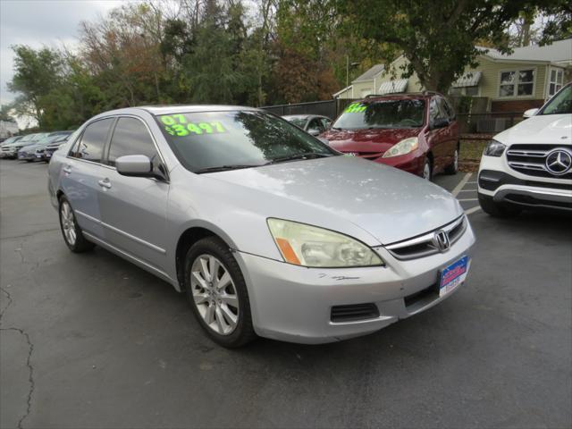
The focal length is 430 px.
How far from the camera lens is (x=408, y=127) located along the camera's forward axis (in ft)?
22.6

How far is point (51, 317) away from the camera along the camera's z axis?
11.2 feet

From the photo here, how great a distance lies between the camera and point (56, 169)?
489cm

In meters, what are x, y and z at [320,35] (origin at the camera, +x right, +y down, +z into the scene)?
(1.05, -5.46, 13.05)

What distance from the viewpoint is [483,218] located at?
18.5 feet

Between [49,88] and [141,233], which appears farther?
[49,88]

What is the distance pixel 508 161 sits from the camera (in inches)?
190

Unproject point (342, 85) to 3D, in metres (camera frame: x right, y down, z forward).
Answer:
(5.32, -12.11, 40.19)

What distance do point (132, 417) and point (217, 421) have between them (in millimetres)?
453

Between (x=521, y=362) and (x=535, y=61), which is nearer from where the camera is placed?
(x=521, y=362)

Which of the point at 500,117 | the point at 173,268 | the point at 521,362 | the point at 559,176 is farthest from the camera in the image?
the point at 500,117

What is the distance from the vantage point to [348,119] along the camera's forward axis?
7.58 metres

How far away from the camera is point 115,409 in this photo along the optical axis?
7.55ft

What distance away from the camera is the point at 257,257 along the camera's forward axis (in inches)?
93.4

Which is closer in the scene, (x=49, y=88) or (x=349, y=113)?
(x=349, y=113)

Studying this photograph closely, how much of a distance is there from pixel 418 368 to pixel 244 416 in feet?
3.46

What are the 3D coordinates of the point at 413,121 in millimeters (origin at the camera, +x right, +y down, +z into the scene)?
(2096, -1537, 7055)

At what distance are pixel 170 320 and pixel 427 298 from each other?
190 centimetres

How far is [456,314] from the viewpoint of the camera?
3.15 metres

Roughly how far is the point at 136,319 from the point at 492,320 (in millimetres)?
2646

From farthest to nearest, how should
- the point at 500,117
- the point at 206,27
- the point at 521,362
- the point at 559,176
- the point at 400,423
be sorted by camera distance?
the point at 206,27
the point at 500,117
the point at 559,176
the point at 521,362
the point at 400,423

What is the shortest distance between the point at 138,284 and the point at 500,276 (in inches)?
129

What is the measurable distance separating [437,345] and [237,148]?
2017 mm
